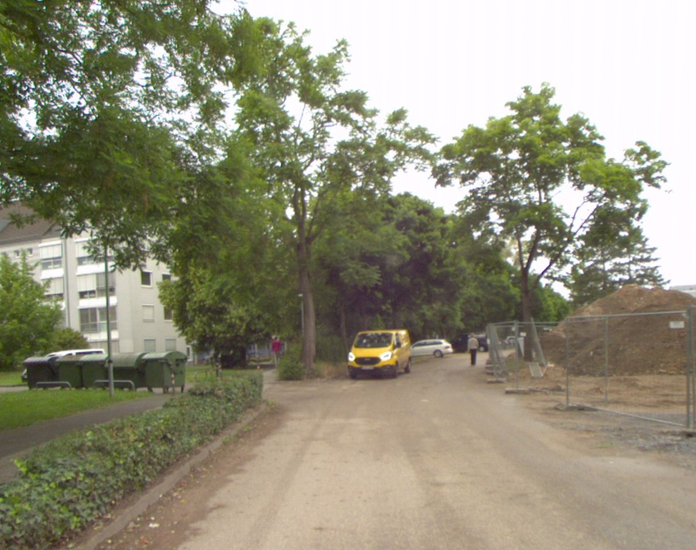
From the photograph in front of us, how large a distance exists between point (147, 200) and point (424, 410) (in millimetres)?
9455

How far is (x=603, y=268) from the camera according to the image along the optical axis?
78.6 m

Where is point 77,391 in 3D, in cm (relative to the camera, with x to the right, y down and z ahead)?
(-964, 417, 2001)

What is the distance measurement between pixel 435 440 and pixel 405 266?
25.1 meters

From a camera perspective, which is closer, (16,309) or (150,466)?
(150,466)

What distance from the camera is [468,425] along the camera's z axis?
433 inches

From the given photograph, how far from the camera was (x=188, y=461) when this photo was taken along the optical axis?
726 centimetres

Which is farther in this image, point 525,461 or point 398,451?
point 398,451

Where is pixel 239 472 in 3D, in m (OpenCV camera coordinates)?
(-1.46, 2.65, 7.41)

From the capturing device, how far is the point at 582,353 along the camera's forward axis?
24.4m

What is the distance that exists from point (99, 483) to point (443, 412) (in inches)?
365

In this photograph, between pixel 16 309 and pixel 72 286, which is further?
pixel 72 286

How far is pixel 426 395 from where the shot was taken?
55.1 feet

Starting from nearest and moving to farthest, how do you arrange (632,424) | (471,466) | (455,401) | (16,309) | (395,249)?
(471,466)
(632,424)
(455,401)
(395,249)
(16,309)

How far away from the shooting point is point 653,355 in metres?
19.3

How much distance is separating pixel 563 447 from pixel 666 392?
7.94m

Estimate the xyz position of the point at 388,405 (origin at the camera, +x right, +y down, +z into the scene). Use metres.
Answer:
(1.05, 3.44, 14.67)

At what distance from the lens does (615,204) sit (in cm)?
1980

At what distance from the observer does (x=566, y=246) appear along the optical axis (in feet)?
68.1

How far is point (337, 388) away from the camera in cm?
2014

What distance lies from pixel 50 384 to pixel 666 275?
7933 cm

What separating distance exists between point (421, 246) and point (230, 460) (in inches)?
1048

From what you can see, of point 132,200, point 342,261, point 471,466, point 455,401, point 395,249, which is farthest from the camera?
point 395,249
